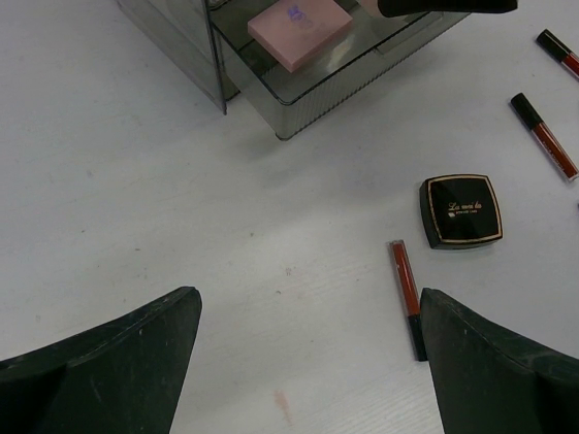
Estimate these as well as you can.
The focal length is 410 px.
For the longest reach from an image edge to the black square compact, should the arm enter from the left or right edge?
Left

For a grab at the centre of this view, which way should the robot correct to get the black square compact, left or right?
Right

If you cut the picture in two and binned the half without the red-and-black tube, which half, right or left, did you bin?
Left

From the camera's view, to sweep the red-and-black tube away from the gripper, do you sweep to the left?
No

